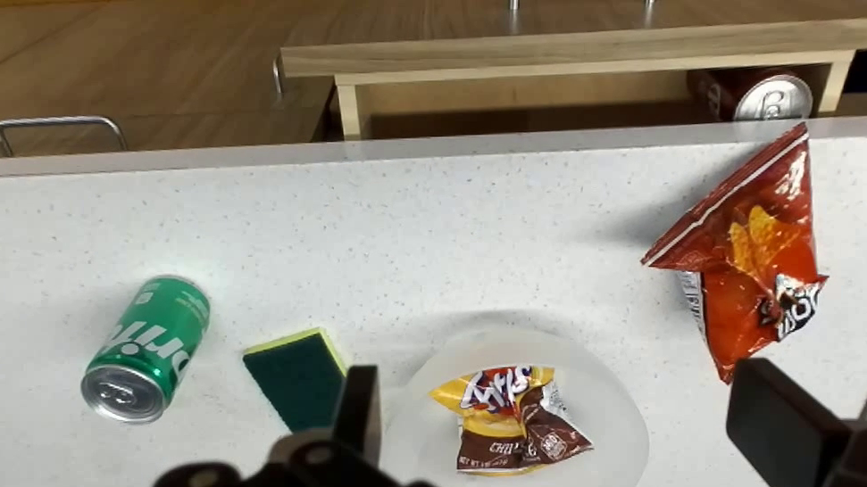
- true width of the green soda can at [149, 348]: 2.1 inches
- the orange chip bag at [756, 258] / the translucent bowl at [613, 455] distance: 7.6 inches
- longest extent of the green soda can at [149, 348]: 4.4 inches
- camera range to the orange chip bag at [756, 258]: 16.4 inches
- the green soda can at [149, 348] depth (from camera): 16.9 inches
